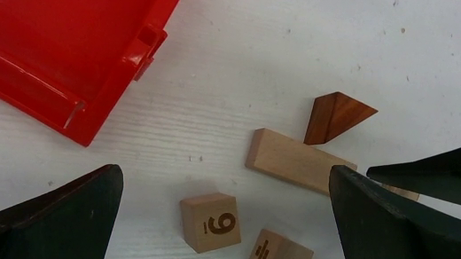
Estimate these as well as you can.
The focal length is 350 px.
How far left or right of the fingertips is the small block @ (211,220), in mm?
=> left: 10 millimetres
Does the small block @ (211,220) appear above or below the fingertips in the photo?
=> below
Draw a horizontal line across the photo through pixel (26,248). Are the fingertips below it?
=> no
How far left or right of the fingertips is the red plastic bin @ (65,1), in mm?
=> left: 102 millimetres
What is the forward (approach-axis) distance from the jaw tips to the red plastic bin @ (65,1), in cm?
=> 12.4 centimetres
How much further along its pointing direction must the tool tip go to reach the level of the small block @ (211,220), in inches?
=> 0.8 inches
